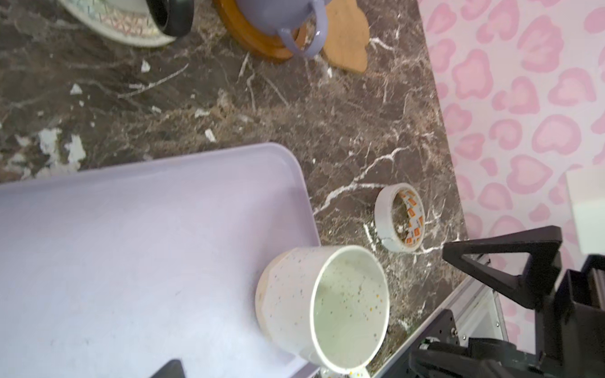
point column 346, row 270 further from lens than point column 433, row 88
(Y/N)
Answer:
N
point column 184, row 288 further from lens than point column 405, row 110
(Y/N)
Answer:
N
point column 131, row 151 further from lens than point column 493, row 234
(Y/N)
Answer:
N
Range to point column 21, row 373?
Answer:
about 18.9 cm
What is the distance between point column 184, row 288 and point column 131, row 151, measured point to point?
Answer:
about 10.8 cm
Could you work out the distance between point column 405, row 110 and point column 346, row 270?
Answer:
about 32.5 cm
